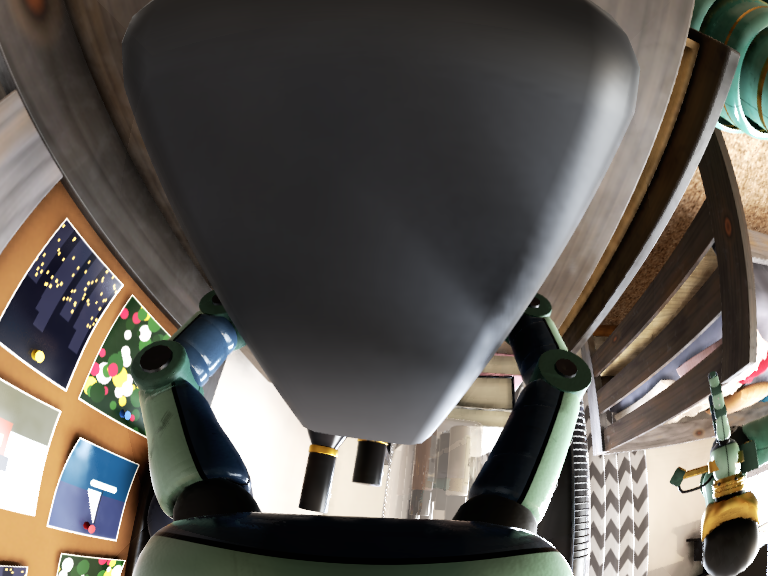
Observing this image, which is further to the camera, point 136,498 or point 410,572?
point 136,498

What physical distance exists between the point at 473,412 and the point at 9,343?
49.6 centimetres

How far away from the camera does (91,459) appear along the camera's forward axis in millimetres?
213

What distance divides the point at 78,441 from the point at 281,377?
0.297 meters

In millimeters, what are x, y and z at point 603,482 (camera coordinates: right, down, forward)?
(958, 849, 1116)

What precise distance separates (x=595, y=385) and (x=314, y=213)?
1.649m

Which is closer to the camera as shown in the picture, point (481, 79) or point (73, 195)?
point (481, 79)

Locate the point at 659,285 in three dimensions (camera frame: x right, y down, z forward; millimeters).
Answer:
(922, -8, 893)

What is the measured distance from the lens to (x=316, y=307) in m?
0.052

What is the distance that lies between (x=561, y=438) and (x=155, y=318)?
15.93 inches

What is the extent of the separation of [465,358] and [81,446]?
0.348 metres

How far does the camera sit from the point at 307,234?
0.130ft

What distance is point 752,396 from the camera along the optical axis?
88.8 cm

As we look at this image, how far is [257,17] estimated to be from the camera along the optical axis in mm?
21

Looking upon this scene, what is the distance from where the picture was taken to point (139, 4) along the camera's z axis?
0.462ft

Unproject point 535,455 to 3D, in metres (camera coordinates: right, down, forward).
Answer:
(0.022, 0.025, 0.043)

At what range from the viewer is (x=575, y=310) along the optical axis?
0.552 metres

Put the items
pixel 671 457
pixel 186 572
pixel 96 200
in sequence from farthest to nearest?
pixel 671 457 > pixel 96 200 > pixel 186 572

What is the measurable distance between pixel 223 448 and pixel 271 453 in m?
0.910

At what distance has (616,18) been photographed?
0.421 feet

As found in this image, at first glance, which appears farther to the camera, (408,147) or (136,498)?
(136,498)

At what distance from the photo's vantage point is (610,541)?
974mm

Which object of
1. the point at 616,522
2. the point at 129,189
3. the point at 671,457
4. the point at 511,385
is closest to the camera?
the point at 129,189
